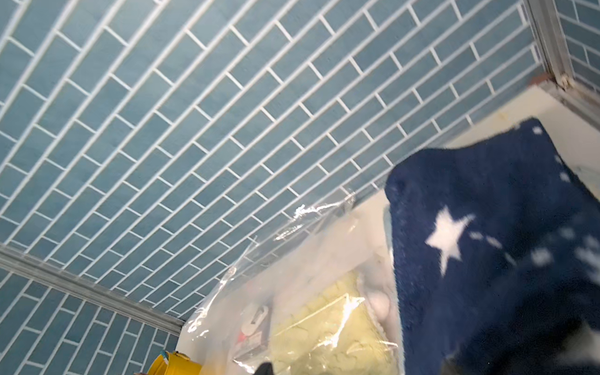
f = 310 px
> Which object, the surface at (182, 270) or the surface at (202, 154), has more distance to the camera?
surface at (182, 270)
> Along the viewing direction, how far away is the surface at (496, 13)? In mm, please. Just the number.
508
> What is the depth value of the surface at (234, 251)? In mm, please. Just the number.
884
